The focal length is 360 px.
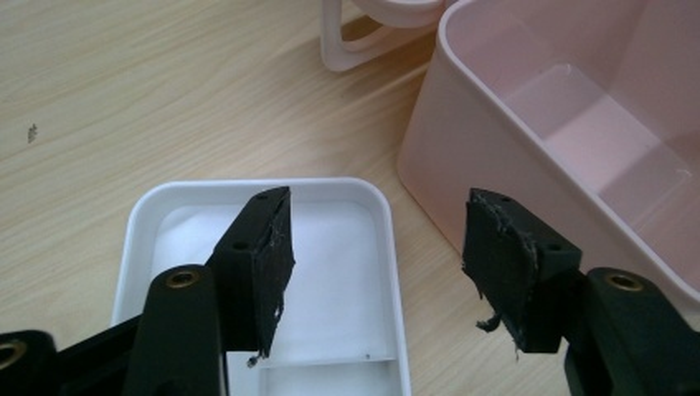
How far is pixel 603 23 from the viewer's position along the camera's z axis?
10.83 inches

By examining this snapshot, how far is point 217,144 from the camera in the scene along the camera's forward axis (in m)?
0.265

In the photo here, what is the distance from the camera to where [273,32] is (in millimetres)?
312

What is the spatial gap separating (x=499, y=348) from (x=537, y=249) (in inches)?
7.03

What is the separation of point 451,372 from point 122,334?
0.655 ft

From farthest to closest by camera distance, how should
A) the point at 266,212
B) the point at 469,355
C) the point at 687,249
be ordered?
the point at 687,249, the point at 469,355, the point at 266,212

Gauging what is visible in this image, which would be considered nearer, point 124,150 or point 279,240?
point 279,240

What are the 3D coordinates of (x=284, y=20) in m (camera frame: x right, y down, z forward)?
(-0.058, -0.159, 0.318)

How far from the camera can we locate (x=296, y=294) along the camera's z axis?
0.747ft

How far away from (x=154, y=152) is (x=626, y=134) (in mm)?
373

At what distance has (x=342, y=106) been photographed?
0.286 meters

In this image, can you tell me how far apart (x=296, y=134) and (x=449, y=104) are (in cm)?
14.1

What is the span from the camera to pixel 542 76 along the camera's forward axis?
12.36 inches

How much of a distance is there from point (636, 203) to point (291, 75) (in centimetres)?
28.6

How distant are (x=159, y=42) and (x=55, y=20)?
0.089m

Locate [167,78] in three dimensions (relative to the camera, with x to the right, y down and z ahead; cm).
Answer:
(-14.6, -9.6, 28.5)

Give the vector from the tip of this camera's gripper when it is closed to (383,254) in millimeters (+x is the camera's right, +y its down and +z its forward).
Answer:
(12, 28, 112)

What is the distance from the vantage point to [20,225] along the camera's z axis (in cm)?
23.2

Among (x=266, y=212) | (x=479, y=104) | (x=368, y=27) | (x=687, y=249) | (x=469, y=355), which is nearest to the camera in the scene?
(x=266, y=212)

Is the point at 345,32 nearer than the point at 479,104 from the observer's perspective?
No

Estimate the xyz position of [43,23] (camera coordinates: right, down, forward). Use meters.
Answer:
(-0.255, -0.145, 0.297)

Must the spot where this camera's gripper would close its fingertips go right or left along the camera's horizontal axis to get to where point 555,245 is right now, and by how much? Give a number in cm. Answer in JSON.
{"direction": "right", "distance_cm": 3.4}

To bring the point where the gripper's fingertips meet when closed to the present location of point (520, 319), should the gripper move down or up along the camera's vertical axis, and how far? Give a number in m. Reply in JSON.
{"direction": "down", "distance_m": 0.019}

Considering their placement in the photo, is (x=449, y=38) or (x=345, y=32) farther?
(x=345, y=32)

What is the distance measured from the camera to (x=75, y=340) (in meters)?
0.209

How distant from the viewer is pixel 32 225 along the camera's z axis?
0.763 ft

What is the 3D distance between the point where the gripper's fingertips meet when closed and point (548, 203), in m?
0.076
